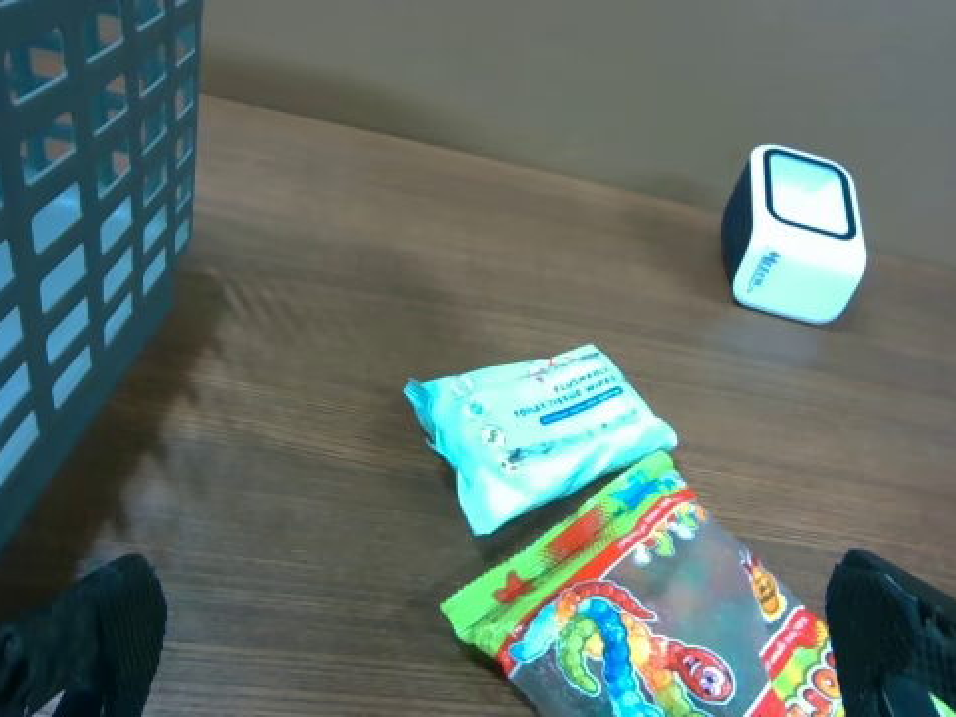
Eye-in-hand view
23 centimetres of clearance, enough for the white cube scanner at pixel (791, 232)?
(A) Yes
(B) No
(A)

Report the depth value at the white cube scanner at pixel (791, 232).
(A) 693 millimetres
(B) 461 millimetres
(B)

